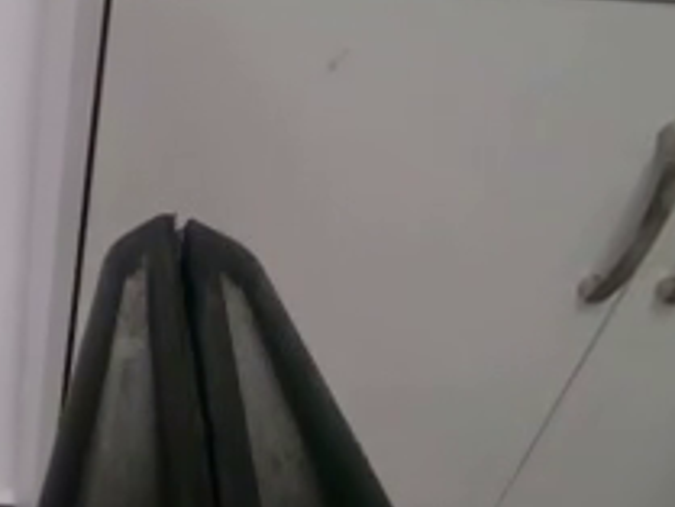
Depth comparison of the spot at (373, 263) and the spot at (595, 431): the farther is the spot at (595, 431).
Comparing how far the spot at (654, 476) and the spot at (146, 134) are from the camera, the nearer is the spot at (146, 134).
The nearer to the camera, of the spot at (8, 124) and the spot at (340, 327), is the spot at (340, 327).
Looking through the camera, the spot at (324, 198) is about 37.3 cm away.
